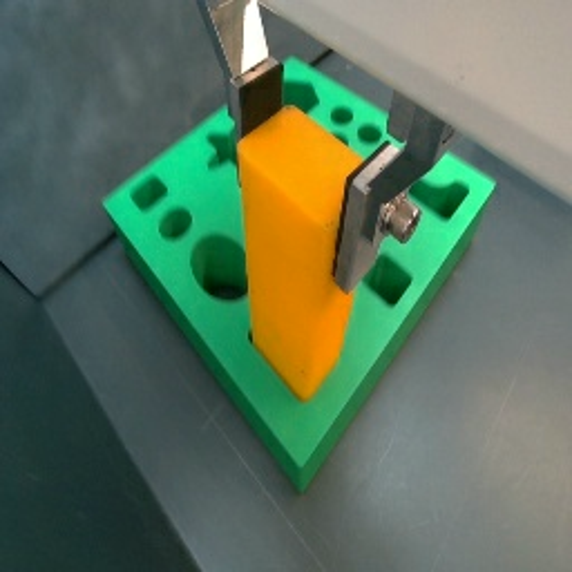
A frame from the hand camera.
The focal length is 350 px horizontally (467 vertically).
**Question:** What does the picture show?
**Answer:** A gripper holds an orange block upright at a green base with variously shaped holes, on a dark grey surface.

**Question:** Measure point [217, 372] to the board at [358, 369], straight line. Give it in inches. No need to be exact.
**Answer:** 4

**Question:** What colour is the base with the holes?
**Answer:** The base with the holes is green.

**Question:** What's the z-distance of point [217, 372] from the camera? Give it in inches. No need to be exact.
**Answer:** 10

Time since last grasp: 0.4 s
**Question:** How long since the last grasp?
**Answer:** It has been 0.4 s since the last grasp.

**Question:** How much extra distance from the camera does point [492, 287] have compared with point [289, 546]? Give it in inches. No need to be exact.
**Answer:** 3

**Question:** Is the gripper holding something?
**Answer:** Yes, it is.

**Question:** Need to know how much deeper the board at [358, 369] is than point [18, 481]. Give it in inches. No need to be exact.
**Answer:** 2

